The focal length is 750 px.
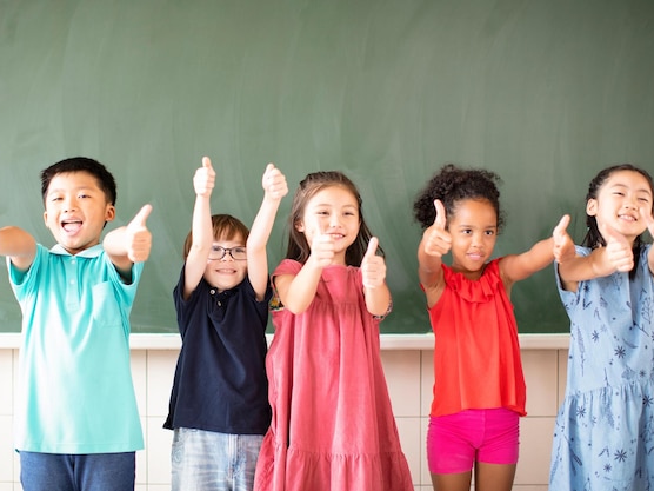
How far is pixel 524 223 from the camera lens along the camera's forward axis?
9.19 ft

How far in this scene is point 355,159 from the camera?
277 cm

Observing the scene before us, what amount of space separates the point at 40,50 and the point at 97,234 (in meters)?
0.89

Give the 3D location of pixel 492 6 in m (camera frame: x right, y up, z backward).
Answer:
(0.61, 0.89, -2.80)

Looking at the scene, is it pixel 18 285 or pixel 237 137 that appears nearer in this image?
pixel 18 285

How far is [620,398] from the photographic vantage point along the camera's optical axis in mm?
2254

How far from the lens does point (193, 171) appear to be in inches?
109

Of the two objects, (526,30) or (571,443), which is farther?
(526,30)

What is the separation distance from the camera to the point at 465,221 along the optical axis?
248 centimetres

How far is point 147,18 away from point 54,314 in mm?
1190

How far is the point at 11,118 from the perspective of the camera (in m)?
2.77

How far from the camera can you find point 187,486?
226cm

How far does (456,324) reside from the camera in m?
2.47

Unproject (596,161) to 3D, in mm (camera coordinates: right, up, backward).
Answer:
(1004, 311, -2798)

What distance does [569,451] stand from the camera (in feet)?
7.61

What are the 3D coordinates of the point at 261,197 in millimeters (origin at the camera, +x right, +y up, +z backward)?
(-240, 177, -2769)

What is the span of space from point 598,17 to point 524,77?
14.2 inches

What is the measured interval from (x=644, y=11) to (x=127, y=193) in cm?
203

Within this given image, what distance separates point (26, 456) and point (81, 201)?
750 mm

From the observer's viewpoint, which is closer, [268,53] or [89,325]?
[89,325]

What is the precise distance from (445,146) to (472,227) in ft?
1.44
